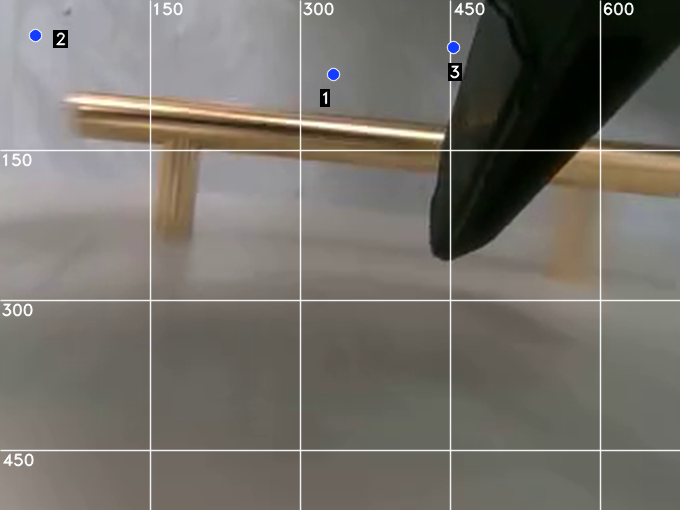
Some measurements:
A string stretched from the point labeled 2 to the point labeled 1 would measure 24.7 cm.
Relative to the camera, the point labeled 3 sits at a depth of 55.0 cm.
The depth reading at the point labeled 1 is 53.1 cm.
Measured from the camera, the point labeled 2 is 50.3 cm away.
